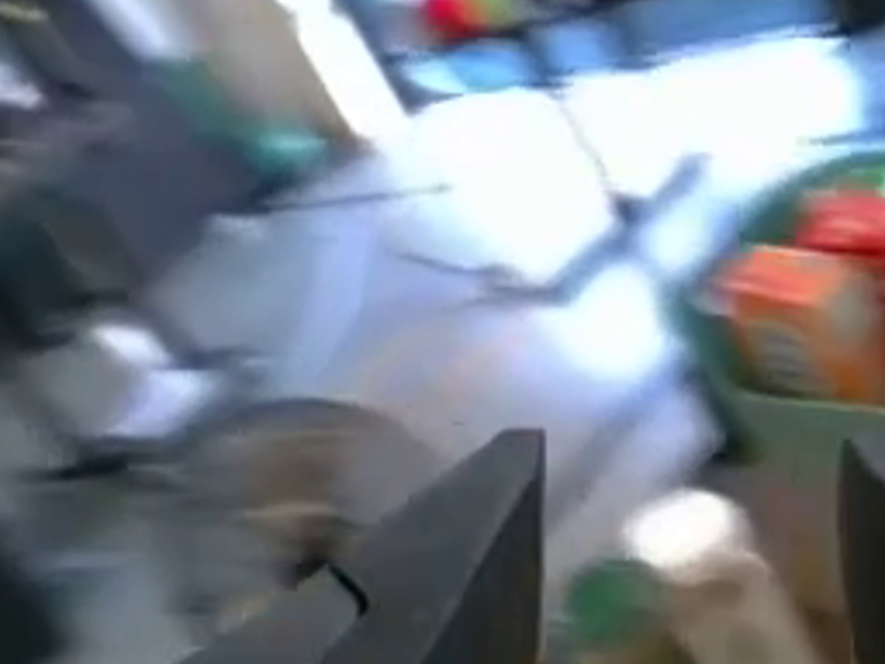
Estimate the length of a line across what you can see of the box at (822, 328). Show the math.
Real size: about 8.1 cm
Endpoints: (743, 360), (879, 307)
Apparent size = sqrt((879 - 743)^2 + (360 - 307)^2) = 146 px
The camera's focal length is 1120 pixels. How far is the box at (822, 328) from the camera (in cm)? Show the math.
Depth = focal length * real size / apparent size = 1120 * 8.1 / 146 = 62.1 cm
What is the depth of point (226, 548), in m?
1.887
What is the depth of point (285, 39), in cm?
463.6
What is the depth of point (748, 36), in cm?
410.9
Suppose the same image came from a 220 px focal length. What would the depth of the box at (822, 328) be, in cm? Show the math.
Depth = focal length * real size / apparent size = 220 * 8.1 / 146 = 12.2 cm
